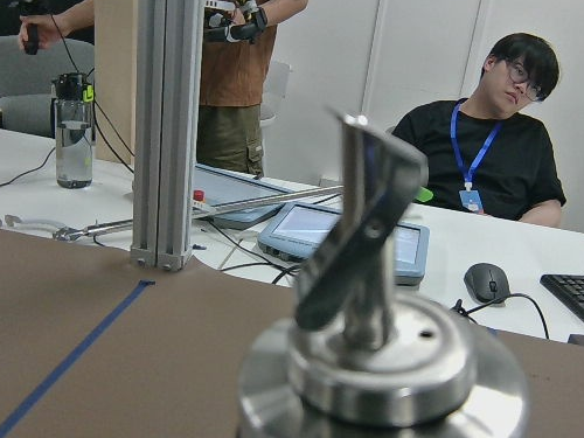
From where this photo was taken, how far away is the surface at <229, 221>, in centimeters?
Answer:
Close to 101.5 centimeters.
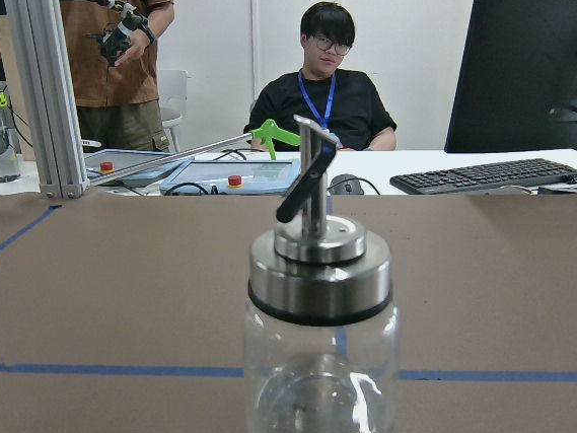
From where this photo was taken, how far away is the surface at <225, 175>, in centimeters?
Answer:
Close to 107.8 centimeters.
